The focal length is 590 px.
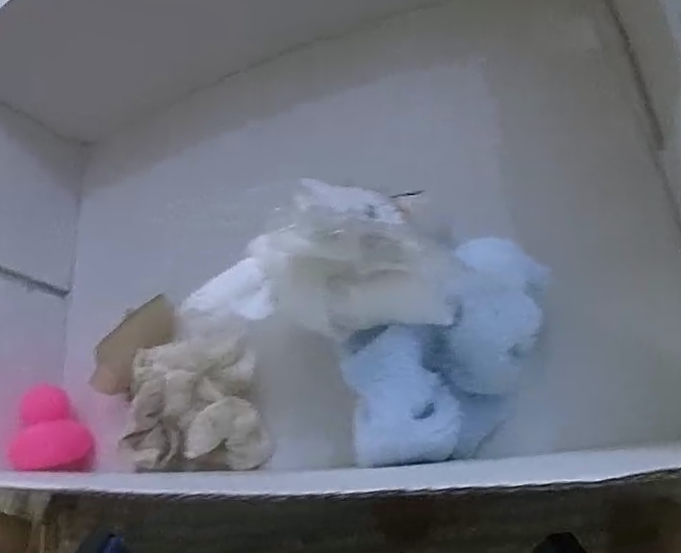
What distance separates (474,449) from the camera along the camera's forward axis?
0.186 m

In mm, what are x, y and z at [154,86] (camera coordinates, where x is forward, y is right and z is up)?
(327, -108, 116)

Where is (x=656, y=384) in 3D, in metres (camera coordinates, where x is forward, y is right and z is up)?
(0.179, 0.108, -0.033)

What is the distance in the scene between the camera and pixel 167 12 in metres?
0.272

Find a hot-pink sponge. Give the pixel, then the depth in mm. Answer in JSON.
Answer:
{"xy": [49, 432], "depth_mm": 266}

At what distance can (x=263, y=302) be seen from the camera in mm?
174

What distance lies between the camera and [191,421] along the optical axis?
229 millimetres

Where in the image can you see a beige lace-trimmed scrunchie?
(196, 415)

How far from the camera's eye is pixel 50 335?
318 mm

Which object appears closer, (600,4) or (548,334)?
(548,334)

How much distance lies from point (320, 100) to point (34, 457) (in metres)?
0.228

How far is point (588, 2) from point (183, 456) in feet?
0.885

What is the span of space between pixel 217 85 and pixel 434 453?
0.818 ft

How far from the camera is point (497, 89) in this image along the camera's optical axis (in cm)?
24.4

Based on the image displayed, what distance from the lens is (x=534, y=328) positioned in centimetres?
17.2

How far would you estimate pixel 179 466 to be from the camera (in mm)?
231

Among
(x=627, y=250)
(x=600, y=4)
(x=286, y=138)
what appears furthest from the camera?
(x=286, y=138)

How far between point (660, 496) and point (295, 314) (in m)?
0.129

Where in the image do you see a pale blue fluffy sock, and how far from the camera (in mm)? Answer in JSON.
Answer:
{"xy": [441, 358], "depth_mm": 175}

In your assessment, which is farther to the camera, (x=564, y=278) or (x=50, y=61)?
(x=50, y=61)
